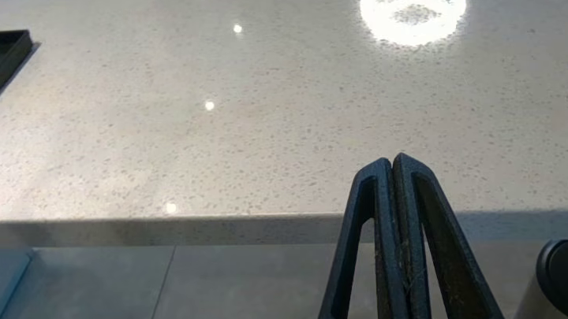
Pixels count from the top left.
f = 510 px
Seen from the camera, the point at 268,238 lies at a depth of 39 cm.
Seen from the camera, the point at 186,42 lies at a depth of 57 cm.
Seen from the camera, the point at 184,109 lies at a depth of 49 cm.
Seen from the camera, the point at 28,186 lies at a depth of 45 cm.
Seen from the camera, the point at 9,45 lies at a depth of 61 cm.
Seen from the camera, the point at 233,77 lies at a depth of 51 cm.
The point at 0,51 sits 61 cm from the camera.
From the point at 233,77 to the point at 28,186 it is 20 cm.
